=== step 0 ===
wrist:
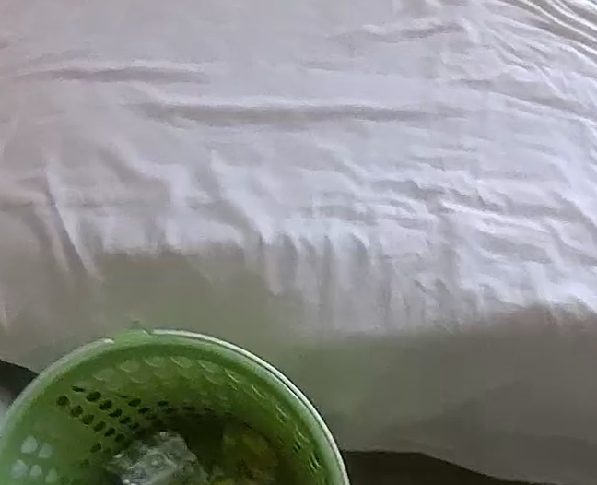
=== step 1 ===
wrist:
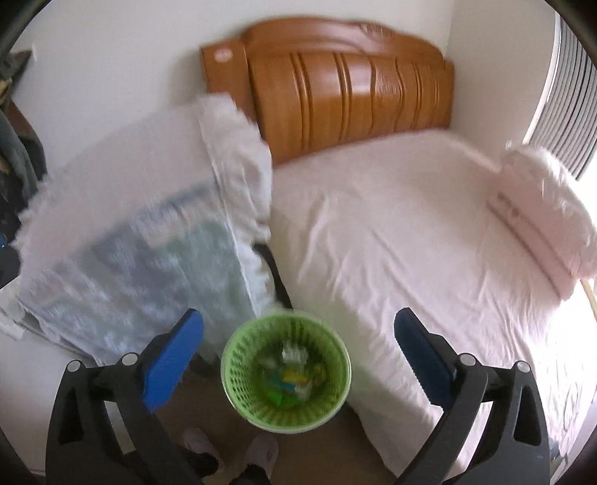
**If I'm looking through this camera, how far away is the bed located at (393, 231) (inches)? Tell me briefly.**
Close to 27.2 in.

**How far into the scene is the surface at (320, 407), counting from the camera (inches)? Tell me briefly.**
16.0 in, roughly.

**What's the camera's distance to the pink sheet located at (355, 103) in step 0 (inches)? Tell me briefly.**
Its depth is about 20.3 in.

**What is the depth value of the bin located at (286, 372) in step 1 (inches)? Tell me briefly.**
I'd estimate 22.7 in.

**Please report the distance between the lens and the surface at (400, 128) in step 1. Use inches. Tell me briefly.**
Somewhere near 40.4 in.

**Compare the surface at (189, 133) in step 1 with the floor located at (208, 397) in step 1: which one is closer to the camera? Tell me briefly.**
The surface at (189, 133) in step 1 is closer to the camera.

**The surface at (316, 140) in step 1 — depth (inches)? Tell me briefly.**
The depth is 33.9 in.

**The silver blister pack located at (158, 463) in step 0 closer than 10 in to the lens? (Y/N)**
N

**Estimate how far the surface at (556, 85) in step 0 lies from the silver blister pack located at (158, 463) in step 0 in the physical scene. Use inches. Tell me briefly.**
Roughly 21.4 in.

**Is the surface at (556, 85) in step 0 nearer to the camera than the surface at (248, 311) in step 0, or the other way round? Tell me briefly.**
The surface at (248, 311) in step 0 is nearer.

